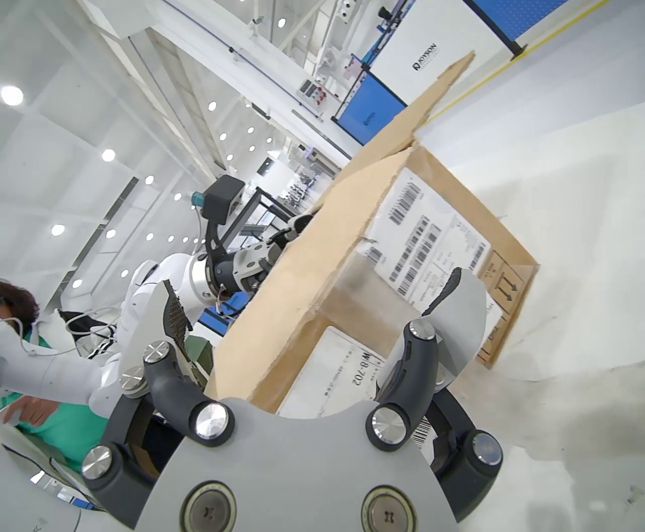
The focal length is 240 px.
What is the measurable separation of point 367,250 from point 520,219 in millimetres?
211

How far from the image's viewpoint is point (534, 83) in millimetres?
1471

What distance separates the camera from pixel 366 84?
3449 mm

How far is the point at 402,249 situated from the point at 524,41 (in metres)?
3.211

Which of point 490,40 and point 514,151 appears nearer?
point 514,151

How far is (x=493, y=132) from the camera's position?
5.280ft

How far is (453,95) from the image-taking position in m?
2.776

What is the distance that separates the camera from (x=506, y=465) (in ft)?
0.466

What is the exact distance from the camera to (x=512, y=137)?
1388 millimetres

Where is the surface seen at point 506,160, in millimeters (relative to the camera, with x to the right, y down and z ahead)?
(272, -139, 311)

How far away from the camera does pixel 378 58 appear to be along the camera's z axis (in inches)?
118.13

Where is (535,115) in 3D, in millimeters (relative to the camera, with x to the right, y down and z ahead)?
(1363, -877, 1304)

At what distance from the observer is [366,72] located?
3.308 meters

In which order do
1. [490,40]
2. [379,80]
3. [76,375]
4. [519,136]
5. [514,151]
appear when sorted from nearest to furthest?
[514,151]
[76,375]
[519,136]
[490,40]
[379,80]

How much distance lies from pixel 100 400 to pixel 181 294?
37.9 centimetres

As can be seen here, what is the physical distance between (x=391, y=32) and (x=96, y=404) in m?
3.918

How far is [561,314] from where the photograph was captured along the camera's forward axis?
0.535 feet

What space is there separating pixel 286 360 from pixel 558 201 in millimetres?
289

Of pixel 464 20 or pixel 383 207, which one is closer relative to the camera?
pixel 383 207

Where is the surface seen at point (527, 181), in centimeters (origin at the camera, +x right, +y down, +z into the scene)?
(25.4, -9.4, 26.1)

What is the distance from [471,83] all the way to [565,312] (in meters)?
3.480

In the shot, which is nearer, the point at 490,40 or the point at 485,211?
the point at 485,211

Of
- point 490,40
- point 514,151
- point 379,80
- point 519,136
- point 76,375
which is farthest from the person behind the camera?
point 379,80
